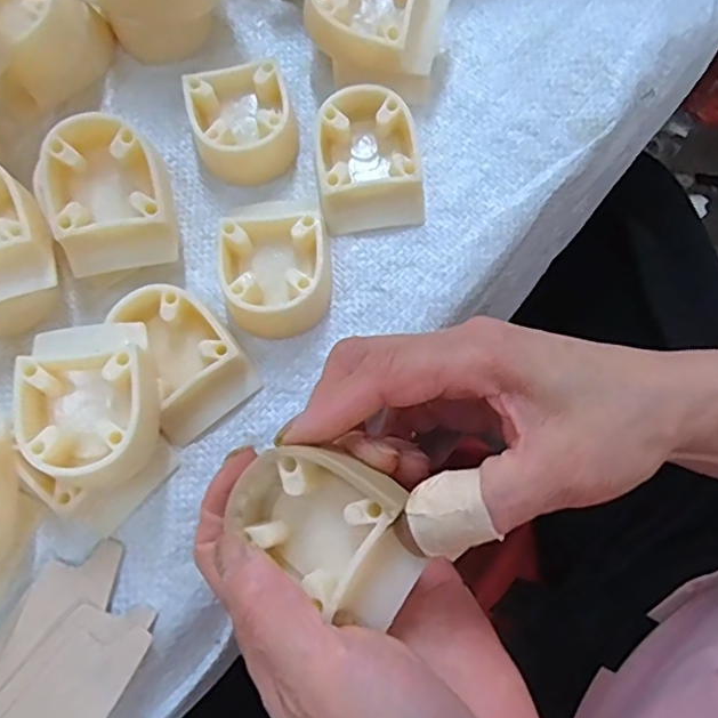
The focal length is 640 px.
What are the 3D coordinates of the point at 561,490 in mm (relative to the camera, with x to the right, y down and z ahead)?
(59, 38, 185)

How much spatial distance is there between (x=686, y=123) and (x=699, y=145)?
4.4cm

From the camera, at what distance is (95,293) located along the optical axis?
0.291 m

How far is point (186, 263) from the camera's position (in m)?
0.294

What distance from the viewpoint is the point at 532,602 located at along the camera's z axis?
426 mm

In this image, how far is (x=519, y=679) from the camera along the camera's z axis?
0.654ft

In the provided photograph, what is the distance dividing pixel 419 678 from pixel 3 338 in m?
0.227

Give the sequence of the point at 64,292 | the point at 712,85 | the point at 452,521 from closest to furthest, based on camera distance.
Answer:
the point at 452,521 < the point at 64,292 < the point at 712,85

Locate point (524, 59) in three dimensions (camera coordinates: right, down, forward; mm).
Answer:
(80, -145, 310)

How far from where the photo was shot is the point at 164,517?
26.4 centimetres

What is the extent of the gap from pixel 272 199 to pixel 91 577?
0.180 meters

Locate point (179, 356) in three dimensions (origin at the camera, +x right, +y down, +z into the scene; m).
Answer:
(-0.076, -0.001, 0.275)

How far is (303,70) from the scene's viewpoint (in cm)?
31.5

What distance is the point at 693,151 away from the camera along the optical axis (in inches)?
42.21

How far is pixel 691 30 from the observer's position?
31.3 centimetres

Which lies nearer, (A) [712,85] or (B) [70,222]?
(B) [70,222]

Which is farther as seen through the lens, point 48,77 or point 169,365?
point 48,77

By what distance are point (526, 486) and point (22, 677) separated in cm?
20.8

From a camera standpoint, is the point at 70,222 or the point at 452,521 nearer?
the point at 452,521

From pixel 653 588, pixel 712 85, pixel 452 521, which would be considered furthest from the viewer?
pixel 712 85

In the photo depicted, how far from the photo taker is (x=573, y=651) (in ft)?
1.350

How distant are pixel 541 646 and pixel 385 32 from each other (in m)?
0.374

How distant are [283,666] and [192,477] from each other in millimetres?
112
